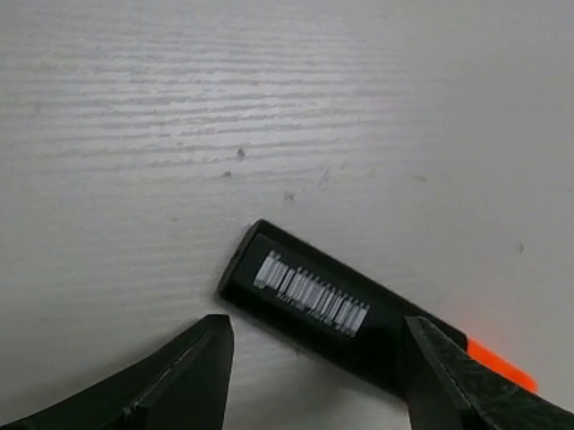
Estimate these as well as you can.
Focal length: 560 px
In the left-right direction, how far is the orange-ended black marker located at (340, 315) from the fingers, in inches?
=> right 0.3
